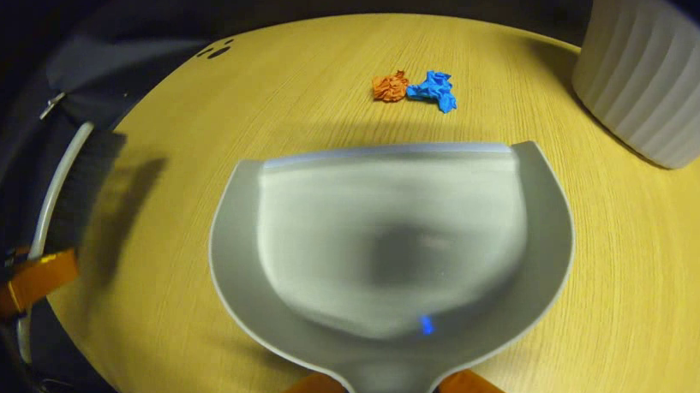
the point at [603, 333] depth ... 9 centimetres.
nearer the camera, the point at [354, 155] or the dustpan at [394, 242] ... The dustpan at [394, 242].
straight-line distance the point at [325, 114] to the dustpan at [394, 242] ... 15 centimetres.
